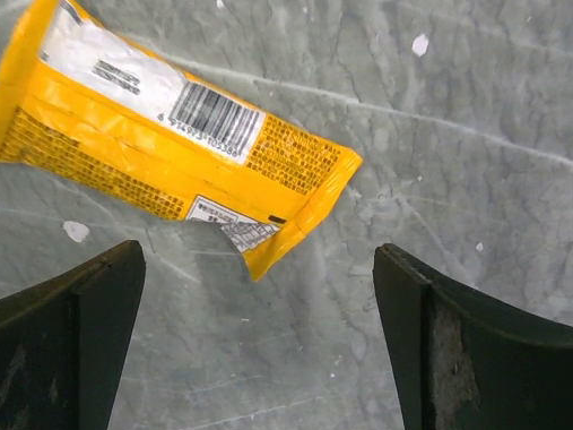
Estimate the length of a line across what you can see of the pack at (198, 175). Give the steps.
True size ≈ 12.5 cm
Edges: (0, 65), (306, 235)
Apparent size = √((306 - 0)² + (235 - 65)²) = 350 px
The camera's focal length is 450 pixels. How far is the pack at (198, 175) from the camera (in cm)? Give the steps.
Depth = focal length × true size / apparent size = 450 × 12.5 / 350 = 16.1 cm
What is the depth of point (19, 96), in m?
0.15
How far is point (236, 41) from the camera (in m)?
0.17
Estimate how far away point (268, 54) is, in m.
0.17
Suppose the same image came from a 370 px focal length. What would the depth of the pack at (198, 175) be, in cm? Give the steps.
Depth = focal length × true size / apparent size = 370 × 12.5 / 350 = 13.2 cm
